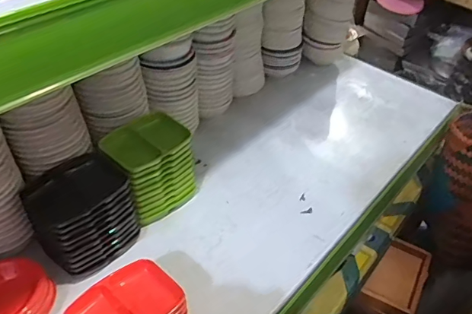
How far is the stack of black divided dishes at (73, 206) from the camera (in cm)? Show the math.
Edges: (60, 164), (110, 263)
True size ~ 13.0 cm
Apparent size = sqrt((110 - 60)**2 + (263 - 164)**2) = 111 px
Focal length ~ 450 px
Distance from the camera = focal length * true size / apparent size = 450 * 13.0 / 111 = 52.7 cm
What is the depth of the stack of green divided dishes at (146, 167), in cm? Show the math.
Edges: (132, 120), (180, 207)
True size ~ 12.9 cm
Apparent size = sqrt((180 - 132)**2 + (207 - 120)**2) = 99 px
Distance from the camera = focal length * true size / apparent size = 450 * 12.9 / 99 = 58.6 cm
